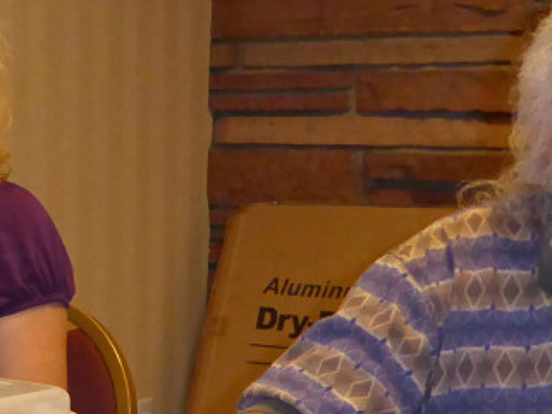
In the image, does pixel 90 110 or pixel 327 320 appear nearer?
pixel 327 320

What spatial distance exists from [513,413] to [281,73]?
6.70ft

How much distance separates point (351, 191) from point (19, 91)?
902 mm

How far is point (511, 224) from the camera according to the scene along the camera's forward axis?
71.3 inches

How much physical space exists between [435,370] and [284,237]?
1794 mm

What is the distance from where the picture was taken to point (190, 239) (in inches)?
148

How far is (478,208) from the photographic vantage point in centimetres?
184

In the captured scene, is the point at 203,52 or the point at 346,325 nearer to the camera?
the point at 346,325

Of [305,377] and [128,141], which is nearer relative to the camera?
[305,377]

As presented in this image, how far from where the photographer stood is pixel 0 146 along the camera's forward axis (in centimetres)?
228

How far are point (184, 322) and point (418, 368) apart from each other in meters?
2.07

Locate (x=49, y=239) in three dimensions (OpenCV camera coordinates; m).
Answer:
(-0.34, 0.05, 2.08)

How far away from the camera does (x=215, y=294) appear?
11.8 feet

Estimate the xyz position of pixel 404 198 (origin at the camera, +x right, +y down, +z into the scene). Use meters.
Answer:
(0.31, -0.02, 3.48)

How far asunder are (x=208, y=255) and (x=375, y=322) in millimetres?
2126

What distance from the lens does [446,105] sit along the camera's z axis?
340 centimetres

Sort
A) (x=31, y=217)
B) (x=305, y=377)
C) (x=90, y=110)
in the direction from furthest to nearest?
(x=90, y=110), (x=31, y=217), (x=305, y=377)

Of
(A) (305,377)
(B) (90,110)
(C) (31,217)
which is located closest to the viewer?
(A) (305,377)

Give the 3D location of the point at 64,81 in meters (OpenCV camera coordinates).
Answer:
(-0.50, -0.30, 3.26)

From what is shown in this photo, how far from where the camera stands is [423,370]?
174cm

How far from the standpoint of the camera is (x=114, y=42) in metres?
3.43

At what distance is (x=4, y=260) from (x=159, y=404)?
1.68 m

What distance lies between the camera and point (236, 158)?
3.75 metres
